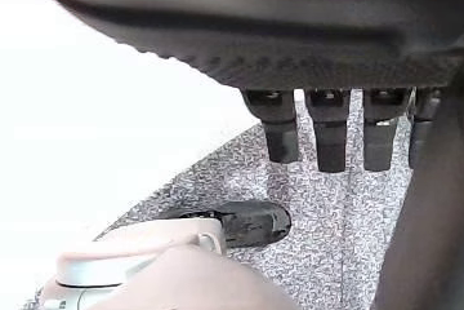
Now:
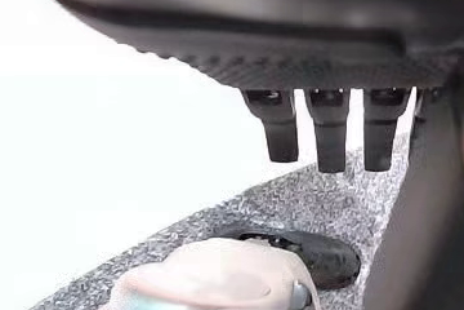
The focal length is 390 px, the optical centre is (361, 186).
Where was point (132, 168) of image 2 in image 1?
[60, 182]
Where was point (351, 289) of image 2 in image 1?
[286, 239]
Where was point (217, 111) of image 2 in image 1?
[125, 114]
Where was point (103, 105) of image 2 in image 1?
[15, 131]
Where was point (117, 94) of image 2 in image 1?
[25, 119]
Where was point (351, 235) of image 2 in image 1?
[275, 196]
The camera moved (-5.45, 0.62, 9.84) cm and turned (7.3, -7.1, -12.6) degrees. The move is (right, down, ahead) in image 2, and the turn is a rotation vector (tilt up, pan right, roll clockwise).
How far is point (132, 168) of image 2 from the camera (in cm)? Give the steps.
Match in image 1: (60, 182)
Lens distortion: small
Corrected for the turn = (60, 182) rotated by (-7.3, 7.1, 12.6) degrees = (133, 175)
Shift in y = 175 - 168 = 7 px, too small to triangulate
Estimated depth: about 49.2 cm
